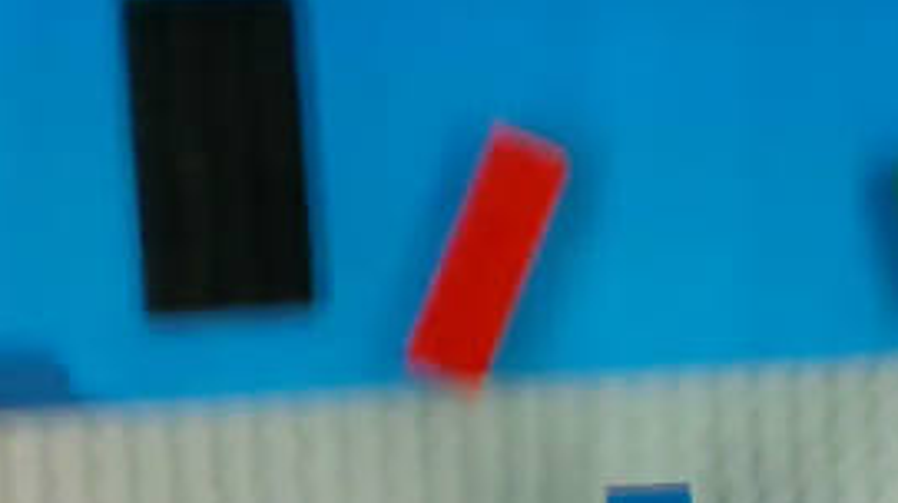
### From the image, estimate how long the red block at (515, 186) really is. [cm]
I'd put the red block at (515, 186) at 5.0 centimetres.

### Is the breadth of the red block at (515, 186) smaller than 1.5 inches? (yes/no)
Yes.

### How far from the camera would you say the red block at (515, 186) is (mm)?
Approximately 290 millimetres.

